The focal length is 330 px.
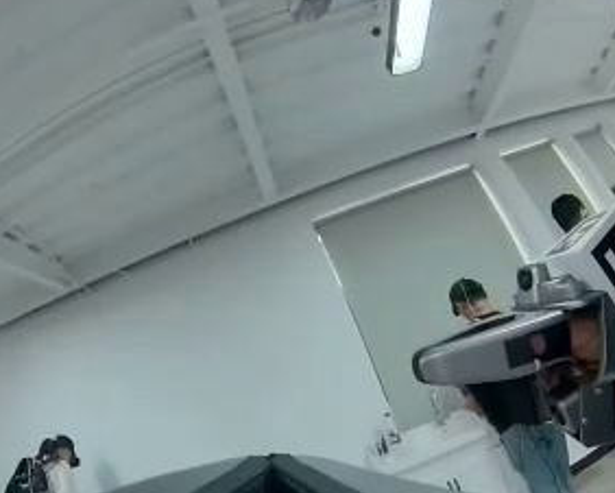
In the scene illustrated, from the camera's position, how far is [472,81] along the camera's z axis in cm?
239.0

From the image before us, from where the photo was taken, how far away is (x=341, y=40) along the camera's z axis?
1722mm

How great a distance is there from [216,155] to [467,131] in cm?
202.8

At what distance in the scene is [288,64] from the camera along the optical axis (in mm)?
1735

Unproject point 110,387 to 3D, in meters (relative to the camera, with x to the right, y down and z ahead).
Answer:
(-1.547, 1.094, 2.144)

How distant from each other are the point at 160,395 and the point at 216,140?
1.86 m

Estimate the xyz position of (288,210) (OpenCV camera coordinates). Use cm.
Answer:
(-14.5, -29.1, 264.3)

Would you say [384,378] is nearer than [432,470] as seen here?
No

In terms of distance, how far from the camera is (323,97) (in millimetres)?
2049

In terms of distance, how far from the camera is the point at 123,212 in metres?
2.20

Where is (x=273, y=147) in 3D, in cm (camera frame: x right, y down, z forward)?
(-22.7, -70.1, 227.9)

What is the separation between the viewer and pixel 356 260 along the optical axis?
8.548 ft

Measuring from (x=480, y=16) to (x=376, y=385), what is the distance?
2498 mm

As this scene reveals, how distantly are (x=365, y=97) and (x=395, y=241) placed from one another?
1120 mm

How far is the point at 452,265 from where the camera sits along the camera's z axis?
2.56 metres

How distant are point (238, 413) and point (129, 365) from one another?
966 mm

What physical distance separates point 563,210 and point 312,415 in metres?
2.04

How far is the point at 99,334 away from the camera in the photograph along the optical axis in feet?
7.63

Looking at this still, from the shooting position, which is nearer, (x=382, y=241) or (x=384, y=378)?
(x=384, y=378)

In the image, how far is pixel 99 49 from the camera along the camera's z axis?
3.965 feet

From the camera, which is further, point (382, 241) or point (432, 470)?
point (382, 241)
